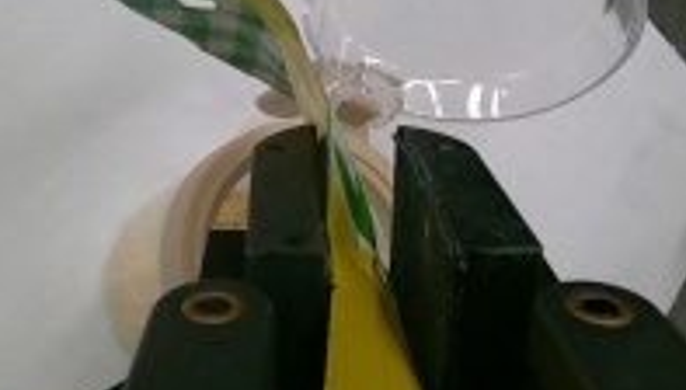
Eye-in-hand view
Operator: Is the point at [186, 81] less than 40 centimeters from the camera?
Robot: Yes.
Operator: Distance of the point at [92, 262] from the lens in cm? Round it.
Robot: 27
Operator: How far into the scene is the point at [287, 221], counting from the camera in cm? Round it.
Robot: 9
Operator: Find the distance between the point at [106, 106] and the point at [287, 221]. I need it in cm. Round it.
Robot: 22
Operator: Hey, which is nearer the camera, the point at [579, 311] or the point at [106, 106]?
Robot: point at [579, 311]
Operator: Camera-to-point at [74, 266] range in cm? Round it.
Robot: 27
Operator: How far from the camera would you say the point at [426, 353] is in cm? Round it.
Robot: 9
